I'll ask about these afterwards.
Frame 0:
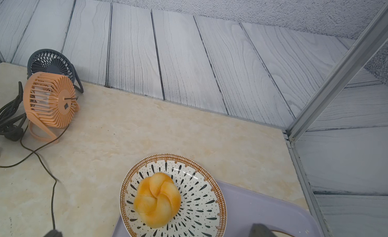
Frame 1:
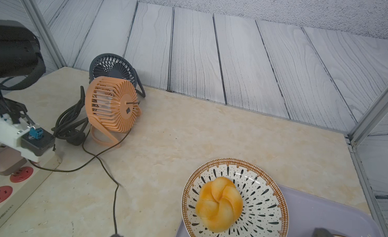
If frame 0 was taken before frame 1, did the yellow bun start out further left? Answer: yes
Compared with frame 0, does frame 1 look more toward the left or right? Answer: left
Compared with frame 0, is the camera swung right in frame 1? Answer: no
